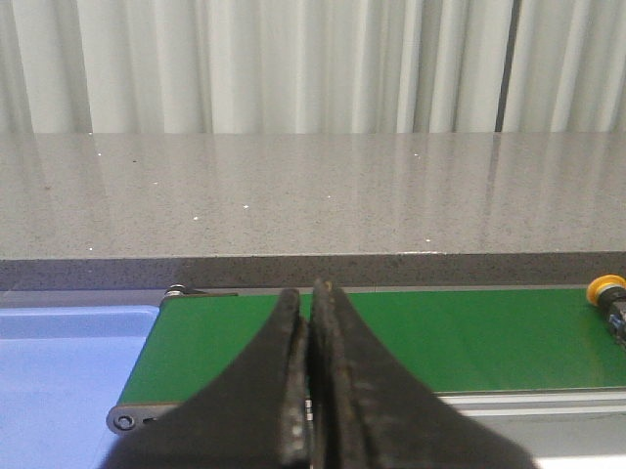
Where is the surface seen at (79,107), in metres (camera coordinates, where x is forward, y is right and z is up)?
(1.131, -0.548, 0.245)

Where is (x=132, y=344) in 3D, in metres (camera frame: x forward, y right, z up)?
(0.541, -0.203, -0.148)

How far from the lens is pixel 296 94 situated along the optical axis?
1.119 m

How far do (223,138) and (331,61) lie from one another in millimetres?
307

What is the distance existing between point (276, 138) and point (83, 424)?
0.776m

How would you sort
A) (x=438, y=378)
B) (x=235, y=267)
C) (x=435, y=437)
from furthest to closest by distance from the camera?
1. (x=235, y=267)
2. (x=438, y=378)
3. (x=435, y=437)

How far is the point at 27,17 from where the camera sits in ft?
3.350

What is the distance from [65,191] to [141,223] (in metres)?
0.205

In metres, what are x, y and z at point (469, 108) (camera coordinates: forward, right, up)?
(1.161, 0.374, 0.250)

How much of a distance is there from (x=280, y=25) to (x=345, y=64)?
17.0 cm

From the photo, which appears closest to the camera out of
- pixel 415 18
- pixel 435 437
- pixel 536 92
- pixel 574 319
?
pixel 435 437

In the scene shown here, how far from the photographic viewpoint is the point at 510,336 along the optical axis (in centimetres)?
44.1

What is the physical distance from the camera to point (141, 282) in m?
0.546

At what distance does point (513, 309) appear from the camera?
48.0 centimetres

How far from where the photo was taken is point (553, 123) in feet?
3.819

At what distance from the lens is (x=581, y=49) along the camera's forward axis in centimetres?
110.5

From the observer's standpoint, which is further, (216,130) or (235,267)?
(216,130)

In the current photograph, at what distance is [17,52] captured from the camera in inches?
41.78

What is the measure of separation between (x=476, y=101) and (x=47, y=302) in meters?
0.983

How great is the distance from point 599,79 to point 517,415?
1032 millimetres

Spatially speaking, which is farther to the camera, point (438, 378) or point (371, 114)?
point (371, 114)

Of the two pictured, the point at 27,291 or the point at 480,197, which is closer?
the point at 27,291

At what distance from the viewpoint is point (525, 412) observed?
38.1 centimetres
